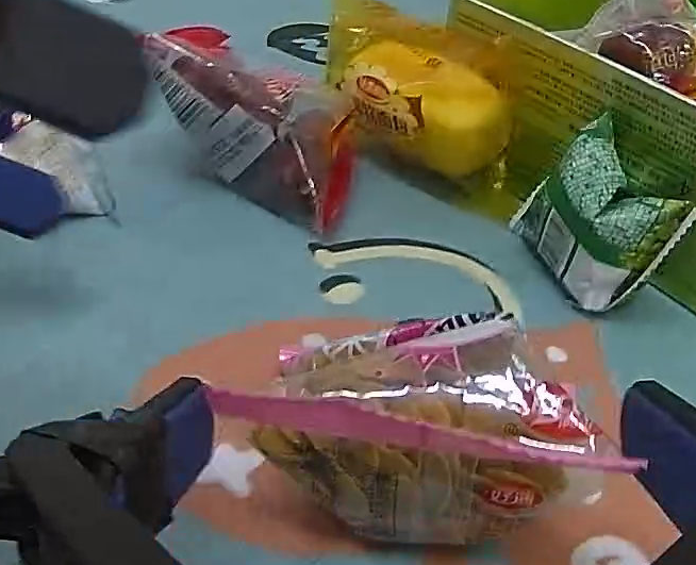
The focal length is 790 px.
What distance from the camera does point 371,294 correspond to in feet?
0.821

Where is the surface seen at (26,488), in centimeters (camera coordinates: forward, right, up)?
(7.9, -3.5, -2.3)

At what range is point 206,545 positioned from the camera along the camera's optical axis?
0.165m

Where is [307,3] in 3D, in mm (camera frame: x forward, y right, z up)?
(508, -30, 186)

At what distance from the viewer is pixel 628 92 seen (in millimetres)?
246

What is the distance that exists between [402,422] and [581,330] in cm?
13.2

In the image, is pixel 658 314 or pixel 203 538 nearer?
pixel 203 538

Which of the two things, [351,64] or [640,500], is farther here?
[351,64]

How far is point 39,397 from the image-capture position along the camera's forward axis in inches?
7.65

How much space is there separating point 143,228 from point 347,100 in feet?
0.303

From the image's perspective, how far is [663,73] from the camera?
0.263 meters

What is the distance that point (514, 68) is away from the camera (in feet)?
0.937

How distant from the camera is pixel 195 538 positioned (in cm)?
16.6

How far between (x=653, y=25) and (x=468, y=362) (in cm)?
18.8

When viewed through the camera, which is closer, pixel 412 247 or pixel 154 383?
pixel 154 383

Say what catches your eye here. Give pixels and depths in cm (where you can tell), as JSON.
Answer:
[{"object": "pink-edged clear snack packet", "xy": [440, 437]}, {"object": "yellow cake packet", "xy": [417, 112], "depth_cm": 28.2}, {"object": "green packet", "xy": [602, 210], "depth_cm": 23.3}]

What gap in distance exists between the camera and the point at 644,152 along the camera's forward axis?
24.8cm

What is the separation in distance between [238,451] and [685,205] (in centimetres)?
14.8
